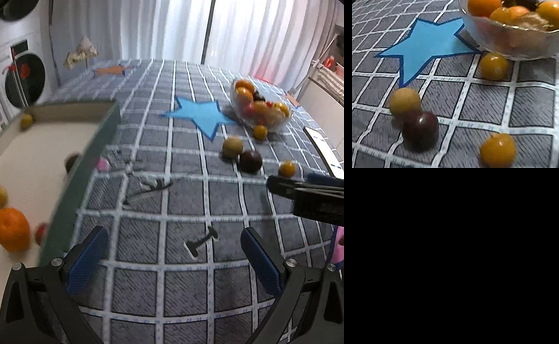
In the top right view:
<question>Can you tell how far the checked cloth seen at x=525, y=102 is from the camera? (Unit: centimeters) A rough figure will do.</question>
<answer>About 14 cm</answer>
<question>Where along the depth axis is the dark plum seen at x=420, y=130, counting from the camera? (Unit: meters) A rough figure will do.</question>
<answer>About 0.13 m</answer>
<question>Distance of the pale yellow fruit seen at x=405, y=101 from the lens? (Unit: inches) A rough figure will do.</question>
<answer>About 6 in</answer>
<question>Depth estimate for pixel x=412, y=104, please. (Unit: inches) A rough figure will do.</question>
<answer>About 6 in</answer>
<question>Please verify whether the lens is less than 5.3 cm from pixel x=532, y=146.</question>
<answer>No</answer>
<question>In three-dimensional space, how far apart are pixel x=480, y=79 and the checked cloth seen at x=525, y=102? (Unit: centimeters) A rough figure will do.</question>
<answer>About 5 cm</answer>
